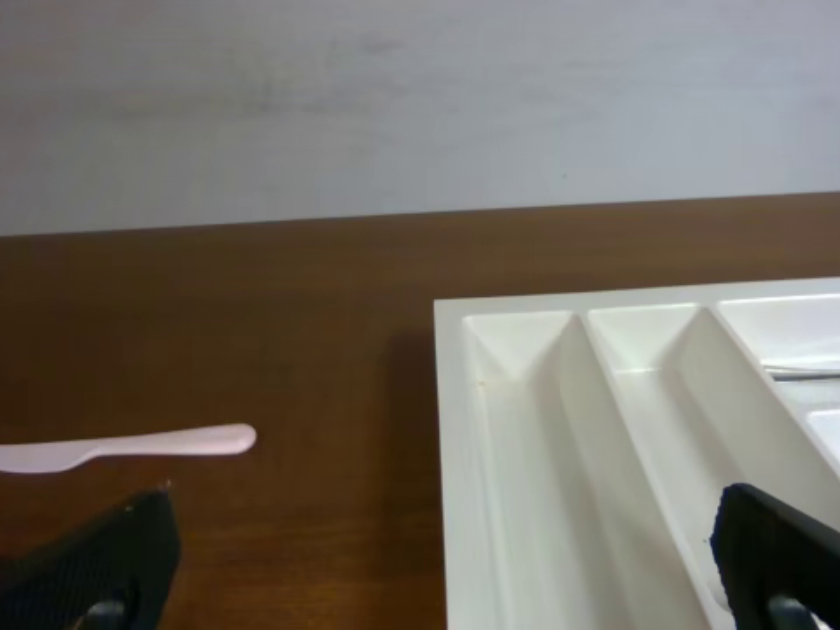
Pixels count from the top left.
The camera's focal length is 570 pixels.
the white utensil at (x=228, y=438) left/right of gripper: left
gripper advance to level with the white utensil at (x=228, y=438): 20.3 cm
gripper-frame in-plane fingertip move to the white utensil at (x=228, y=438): 13.4 cm to the left, 14.4 cm down
